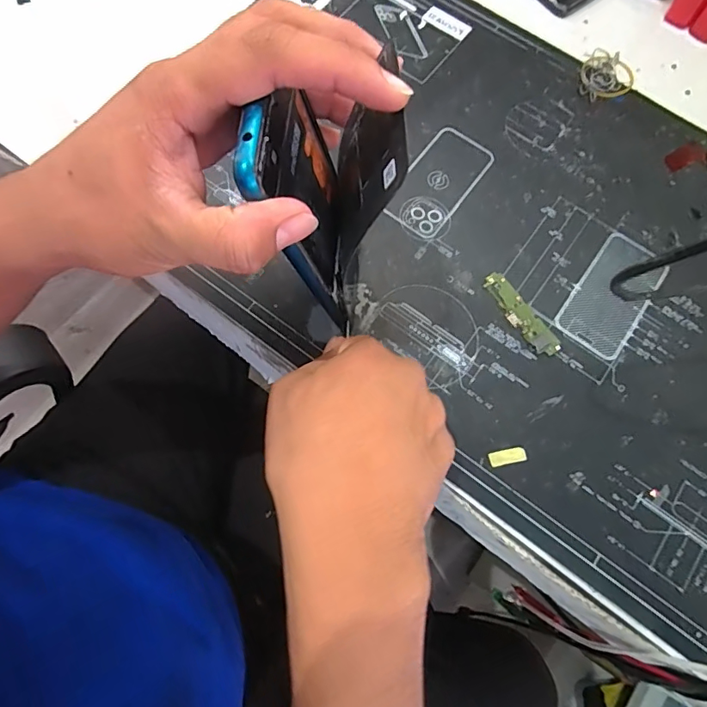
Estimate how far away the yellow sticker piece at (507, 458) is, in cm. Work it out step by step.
Opposite edges: (488, 461), (526, 452)
Physical size ~ 2.4 cm
Size in pixels = sqrt((526 - 488)**2 + (461 - 452)**2) = 39 px
Focal length ~ 480 px
Distance from the camera = focal length * physical size / size in pixels = 480 * 2.4 / 39 = 29.5 cm
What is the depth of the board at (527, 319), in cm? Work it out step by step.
Opposite edges: (485, 277), (556, 354)
Physical size ~ 7.0 cm
Size in pixels = sqrt((556 - 485)**2 + (354 - 277)**2) = 105 px
Distance from the camera = focal length * physical size / size in pixels = 480 * 7.0 / 105 = 32.0 cm
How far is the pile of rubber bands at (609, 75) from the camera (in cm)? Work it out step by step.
Opposite edges: (578, 75), (633, 75)
Physical size ~ 4.4 cm
Size in pixels = 633 - 578 = 55 px
Distance from the camera = focal length * physical size / size in pixels = 480 * 4.4 / 55 = 38.4 cm
